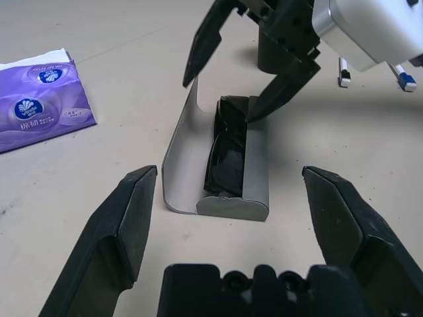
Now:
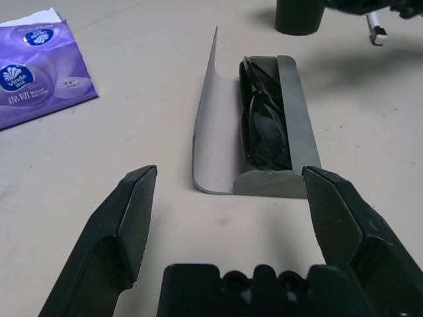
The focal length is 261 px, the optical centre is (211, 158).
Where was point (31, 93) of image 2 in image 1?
[40, 121]
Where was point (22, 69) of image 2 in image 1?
[34, 102]
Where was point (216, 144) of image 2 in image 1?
[189, 171]
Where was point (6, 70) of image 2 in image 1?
[21, 103]
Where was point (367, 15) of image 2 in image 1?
[339, 58]
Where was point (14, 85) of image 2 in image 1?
[26, 114]
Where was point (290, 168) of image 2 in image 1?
[240, 196]
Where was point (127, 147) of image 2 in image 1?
[116, 170]
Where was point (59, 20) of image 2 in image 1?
[68, 60]
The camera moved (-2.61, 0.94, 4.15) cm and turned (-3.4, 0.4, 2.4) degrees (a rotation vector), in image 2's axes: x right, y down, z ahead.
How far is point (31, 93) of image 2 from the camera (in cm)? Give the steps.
Same point in image 1: (40, 121)
Lens distortion: small
With the camera's turn undone = (40, 121) rotated by (3.4, -0.4, -2.4) degrees = (34, 112)
Disparity in y = 112 − 93 = 19 px
Pixels from centre = 112 − 158 = -46 px
Depth = (focal length × move down − pixels from centre × move ahead) ÷ disparity = (261 × 0.94 − (-46) × 4.15) ÷ 19 = (245.34 − (-190.9)) ÷ 19 = 436.24 ÷ 19 = 23.0 cm
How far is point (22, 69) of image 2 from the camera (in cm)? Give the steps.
Same point in image 1: (34, 102)
Lens distortion: small
With the camera's turn undone = (34, 102) rotated by (3.4, -0.4, -2.4) degrees = (26, 93)
Disparity in y = 93 − 69 = 24 px
Pixels from centre = 93 − 158 = -65 px
Depth = (focal length × move down − pixels from centre × move ahead) ÷ disparity = (261 × 0.94 − (-65) × 4.15) ÷ 24 = (245.34 − (-269.75)) ÷ 24 = 515.09 ÷ 24 = 21.5 cm
